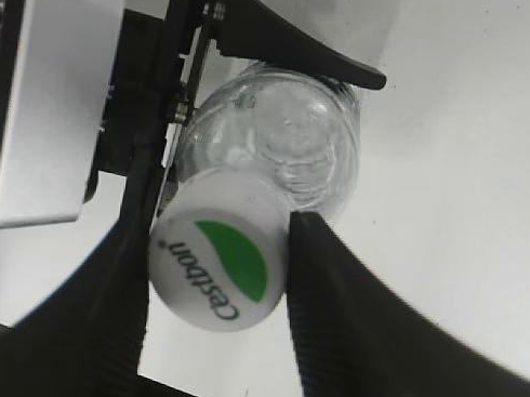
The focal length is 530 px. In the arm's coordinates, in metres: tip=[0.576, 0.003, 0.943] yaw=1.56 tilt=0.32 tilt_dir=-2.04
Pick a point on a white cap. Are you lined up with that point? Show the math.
White cap: at (217, 267)
Going straight down, the gripper lands at: (220, 251)
Error right in the image ≈ 0.001 m
Error up in the image ≈ -0.001 m
Image right, in the arm's axes = (cos(yaw), sin(yaw)) = (cos(1.56), sin(1.56)) = (0.011, 1.000)
Image up, in the arm's axes = (-sin(yaw), cos(yaw)) = (-1.000, 0.011)
Move = error right × image right + error up × image up = 0.001 × (0.011, 1.000) + (-0.001) × (-1.000, 0.011) = (0.001, 0.001) m
New position = tip + move = (0.576, 0.003) + (0.001, 0.001) = (0.577, 0.004) m
Distance to move = √(0.001² + 0.001²) = 0.001 m
Lined up (within 0.02 m)? 0.001 < 0.02, so yes
